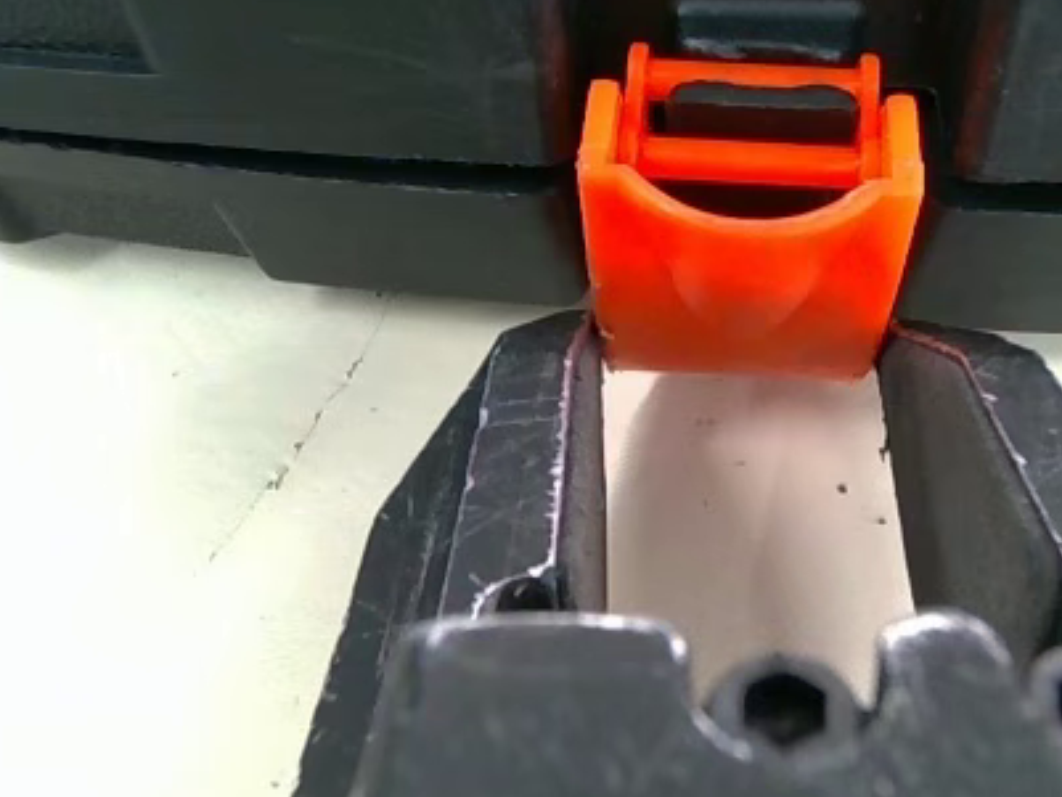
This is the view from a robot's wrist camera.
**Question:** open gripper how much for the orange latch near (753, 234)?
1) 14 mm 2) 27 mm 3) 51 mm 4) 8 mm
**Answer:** 2

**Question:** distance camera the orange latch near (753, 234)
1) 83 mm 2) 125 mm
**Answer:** 1

